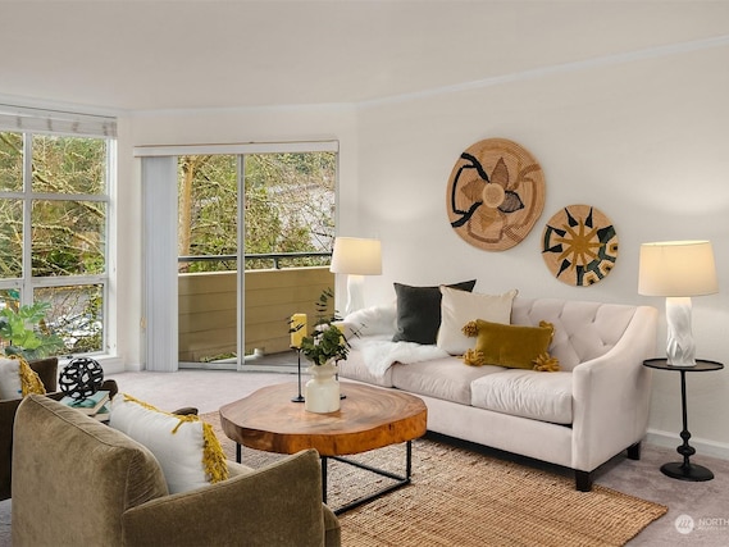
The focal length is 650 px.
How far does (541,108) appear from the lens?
4579 millimetres

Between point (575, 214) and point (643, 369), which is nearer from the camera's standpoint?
point (643, 369)

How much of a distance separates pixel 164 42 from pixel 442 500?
122 inches

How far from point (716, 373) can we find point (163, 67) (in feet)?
13.3

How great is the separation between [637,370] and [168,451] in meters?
2.76

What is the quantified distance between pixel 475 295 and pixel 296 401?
5.40 feet

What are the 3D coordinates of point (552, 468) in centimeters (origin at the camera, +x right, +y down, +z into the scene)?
(102, 106, 356)

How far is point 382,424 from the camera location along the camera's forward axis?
2.83 m

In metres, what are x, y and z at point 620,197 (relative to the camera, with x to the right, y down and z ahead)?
(1.64, -0.48, 4.20)

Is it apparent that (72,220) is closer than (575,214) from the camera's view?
No

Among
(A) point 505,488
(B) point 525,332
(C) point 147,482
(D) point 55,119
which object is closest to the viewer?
(C) point 147,482

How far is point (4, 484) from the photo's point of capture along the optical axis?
264cm

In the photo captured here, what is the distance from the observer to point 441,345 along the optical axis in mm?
4293

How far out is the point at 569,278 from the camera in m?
4.41

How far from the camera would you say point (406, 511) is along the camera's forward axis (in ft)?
9.80

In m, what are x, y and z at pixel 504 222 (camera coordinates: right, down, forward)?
(1.01, -0.37, 4.76)

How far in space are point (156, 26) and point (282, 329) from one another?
321 centimetres

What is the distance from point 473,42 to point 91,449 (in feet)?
10.7

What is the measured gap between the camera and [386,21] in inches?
142

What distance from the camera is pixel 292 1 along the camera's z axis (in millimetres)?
3320

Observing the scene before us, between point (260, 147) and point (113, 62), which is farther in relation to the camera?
point (260, 147)

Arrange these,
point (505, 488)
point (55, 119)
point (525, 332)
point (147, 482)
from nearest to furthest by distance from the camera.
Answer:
point (147, 482) → point (505, 488) → point (525, 332) → point (55, 119)

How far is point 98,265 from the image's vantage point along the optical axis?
6065 mm
